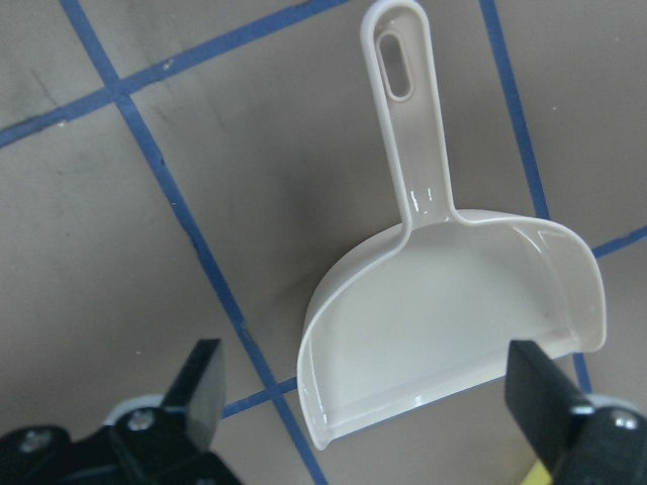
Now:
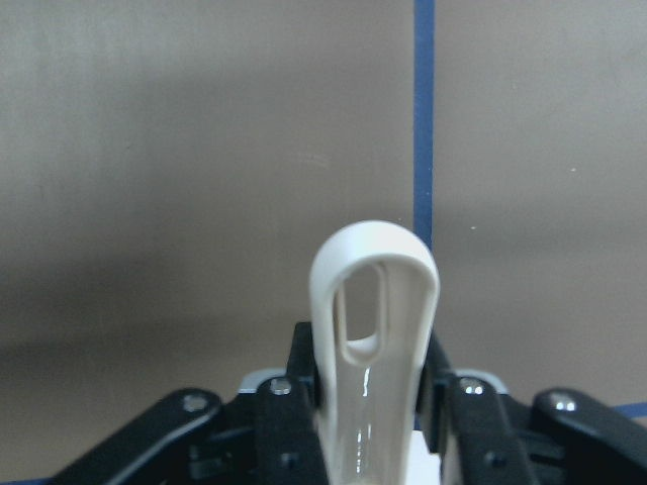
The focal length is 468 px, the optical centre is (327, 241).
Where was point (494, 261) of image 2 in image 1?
[563, 137]
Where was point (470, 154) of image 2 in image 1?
[525, 66]
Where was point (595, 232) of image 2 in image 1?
[632, 91]
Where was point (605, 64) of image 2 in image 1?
out of view
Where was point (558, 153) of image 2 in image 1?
[589, 42]
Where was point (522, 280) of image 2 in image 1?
[587, 144]
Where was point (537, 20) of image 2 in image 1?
out of view
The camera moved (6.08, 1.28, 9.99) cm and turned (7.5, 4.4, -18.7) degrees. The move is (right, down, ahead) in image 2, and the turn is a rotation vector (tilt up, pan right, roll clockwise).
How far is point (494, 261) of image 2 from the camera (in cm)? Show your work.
Same point in image 1: (563, 137)
Lens distortion: small
Corrected for the turn = (563, 137) rotated by (-7.5, -4.4, 18.7) degrees = (528, 273)
Disparity in x = 528 - 494 = 34 px
Pixels from centre = 528 - 327 = 201 px
Depth = (focal length * move right - pixels from centre * move ahead) / disparity = (468 * 6.08 - 201 * 9.99) / 34 = (2845.44 - 2007.99) / 34 = 837.45 / 34 = 24.6 cm
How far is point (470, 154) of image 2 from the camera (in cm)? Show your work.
Same point in image 1: (525, 66)
Lens distortion: small
Corrected for the turn = (525, 66) rotated by (-7.5, -4.4, 18.7) degrees = (512, 198)
Disparity in y = 198 - 154 = 44 px
Pixels from centre = 198 - 241 = -43 px
Depth = (focal length * move down - pixels from centre * move ahead) / disparity = (468 * 1.28 - (-43) * 9.99) / 44 = (599.04 - (-429.57)) / 44 = 1028.61 / 44 = 23.4 cm
